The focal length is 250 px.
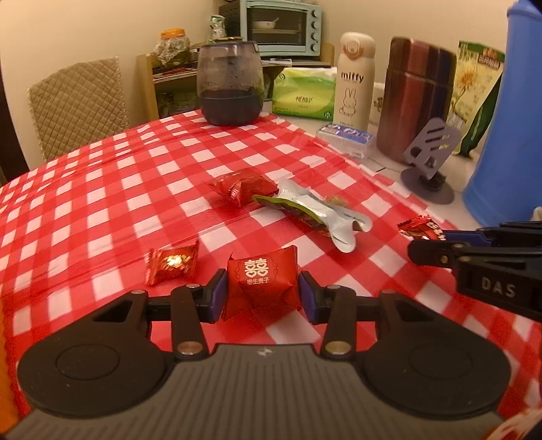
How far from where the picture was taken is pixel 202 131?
1.389 ft

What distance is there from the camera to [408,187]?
296mm

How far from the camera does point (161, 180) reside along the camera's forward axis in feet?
1.001

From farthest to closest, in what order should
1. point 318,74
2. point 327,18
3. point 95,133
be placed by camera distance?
point 327,18 → point 95,133 → point 318,74

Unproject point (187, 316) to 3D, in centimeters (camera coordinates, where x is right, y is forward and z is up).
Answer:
(-2.6, 7.7, -3.5)

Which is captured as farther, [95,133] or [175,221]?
[95,133]

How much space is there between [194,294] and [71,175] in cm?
37.2

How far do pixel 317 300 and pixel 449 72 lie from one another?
375 millimetres

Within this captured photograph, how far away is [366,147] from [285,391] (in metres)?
0.345

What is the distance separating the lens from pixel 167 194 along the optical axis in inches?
11.03

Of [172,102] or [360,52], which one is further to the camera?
[172,102]

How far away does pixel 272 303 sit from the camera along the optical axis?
145 millimetres

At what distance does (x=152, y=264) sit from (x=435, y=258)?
8.31 inches

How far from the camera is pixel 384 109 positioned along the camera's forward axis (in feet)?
1.123

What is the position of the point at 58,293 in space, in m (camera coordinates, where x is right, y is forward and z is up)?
(-0.189, 0.165, -0.074)

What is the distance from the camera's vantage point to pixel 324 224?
0.702ft

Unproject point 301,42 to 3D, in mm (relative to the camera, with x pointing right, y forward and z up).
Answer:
(189, 1037, 852)

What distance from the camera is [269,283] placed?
0.139m

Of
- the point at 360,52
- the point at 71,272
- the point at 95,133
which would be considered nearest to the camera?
the point at 71,272

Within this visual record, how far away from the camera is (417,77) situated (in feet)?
0.879

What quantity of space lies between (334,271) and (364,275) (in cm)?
2.6

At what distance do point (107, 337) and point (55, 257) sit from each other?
225 millimetres

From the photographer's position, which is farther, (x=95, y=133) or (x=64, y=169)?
(x=95, y=133)
